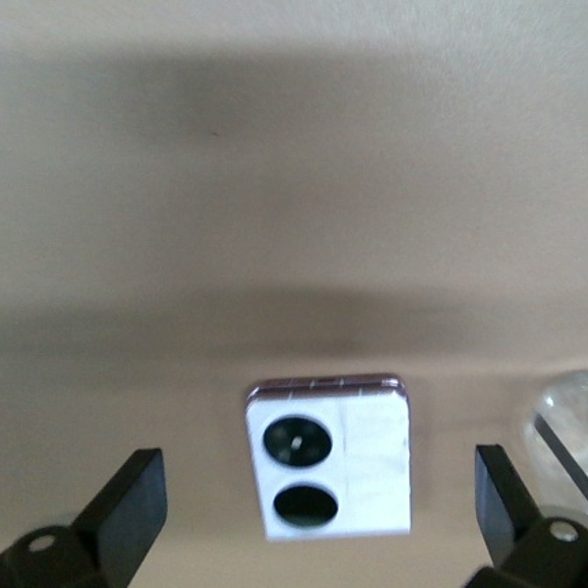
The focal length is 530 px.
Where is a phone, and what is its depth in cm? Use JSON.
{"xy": [329, 437], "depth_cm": 24.2}
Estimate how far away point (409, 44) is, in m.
0.191
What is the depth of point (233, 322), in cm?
23.3
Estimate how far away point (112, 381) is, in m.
0.243
